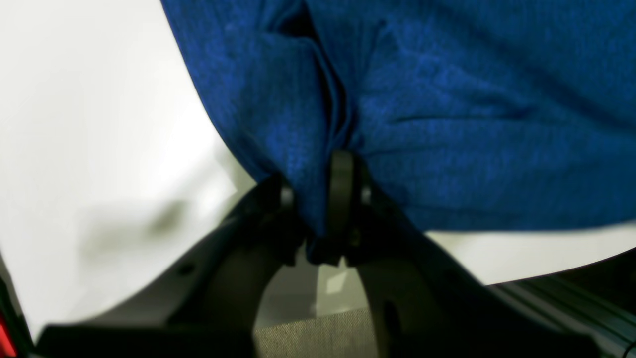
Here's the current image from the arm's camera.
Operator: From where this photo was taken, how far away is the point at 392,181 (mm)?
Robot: roughly 122 millimeters
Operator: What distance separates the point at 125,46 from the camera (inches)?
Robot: roughly 4.1 inches
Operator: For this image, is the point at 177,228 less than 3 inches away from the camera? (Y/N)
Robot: N
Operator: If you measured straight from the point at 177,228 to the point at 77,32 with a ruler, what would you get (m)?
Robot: roughly 0.084 meters
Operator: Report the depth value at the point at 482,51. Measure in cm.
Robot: roughly 11.9 centimeters
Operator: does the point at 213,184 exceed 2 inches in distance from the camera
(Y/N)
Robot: Y
